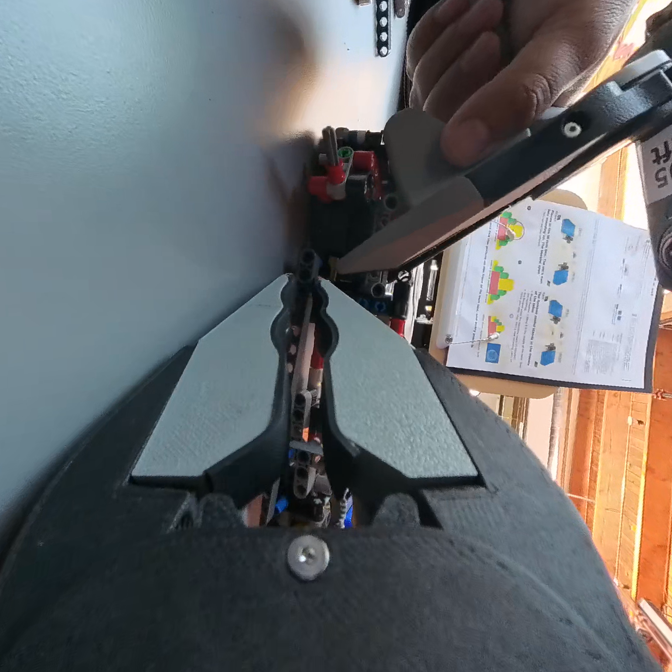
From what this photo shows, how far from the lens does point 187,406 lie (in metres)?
0.076

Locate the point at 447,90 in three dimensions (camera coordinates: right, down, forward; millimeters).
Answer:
(51, -115, 162)

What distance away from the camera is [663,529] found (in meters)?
4.582

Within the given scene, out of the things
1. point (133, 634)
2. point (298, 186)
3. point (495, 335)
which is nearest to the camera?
point (133, 634)

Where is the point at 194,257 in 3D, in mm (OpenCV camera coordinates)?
(-41, -23, 96)

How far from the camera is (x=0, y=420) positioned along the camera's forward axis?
0.186ft

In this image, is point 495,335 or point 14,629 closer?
point 14,629

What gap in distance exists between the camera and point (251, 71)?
10.7 cm

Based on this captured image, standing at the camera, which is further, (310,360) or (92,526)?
(310,360)

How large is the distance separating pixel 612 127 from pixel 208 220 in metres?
0.143

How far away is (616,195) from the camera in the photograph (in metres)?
4.903

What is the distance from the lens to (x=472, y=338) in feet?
1.882

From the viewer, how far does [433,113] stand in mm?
170

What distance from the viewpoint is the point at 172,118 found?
3.17 inches

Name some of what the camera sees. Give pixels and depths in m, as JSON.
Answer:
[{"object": "printed sheet", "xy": [553, 299], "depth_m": 0.602}, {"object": "thin black beam", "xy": [307, 263], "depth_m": 0.152}]

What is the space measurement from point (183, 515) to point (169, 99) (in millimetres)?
92

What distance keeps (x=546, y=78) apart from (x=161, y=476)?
18.0 centimetres

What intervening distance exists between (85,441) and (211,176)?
0.249 ft
